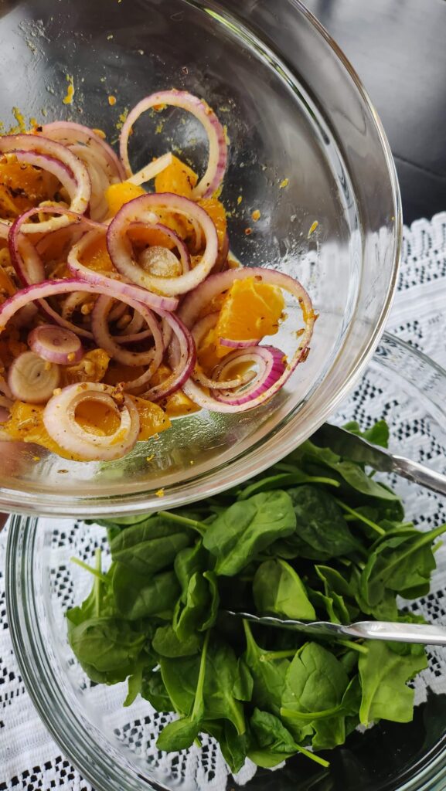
Find out if the sliced red onion at <224, 285> is farther than 200 millimeters from the camera
Answer in JSON.
Answer:
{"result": true}
Distance of the orange segment at <243, 318> from the lens? (in millimeters) Answer in JSON.
Answer:
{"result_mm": 508}
If I drew a straight line from the orange segment at <243, 318> to the green leaf at <264, 674>, how long would it be? (in millimeters) Answer in JSON.
Answer:
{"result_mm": 175}
Please report the distance between the lens and the spinach leaf at <191, 721>. (in millimeters) Answer in JSON.
Answer:
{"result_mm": 516}
